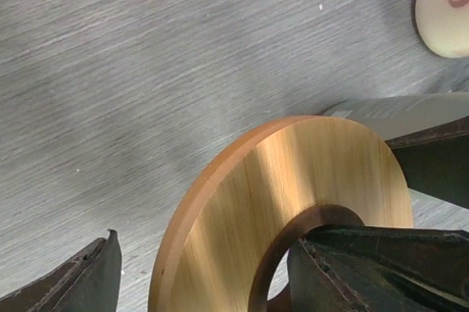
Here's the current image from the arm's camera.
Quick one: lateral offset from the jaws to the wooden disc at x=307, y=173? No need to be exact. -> 3 centimetres right
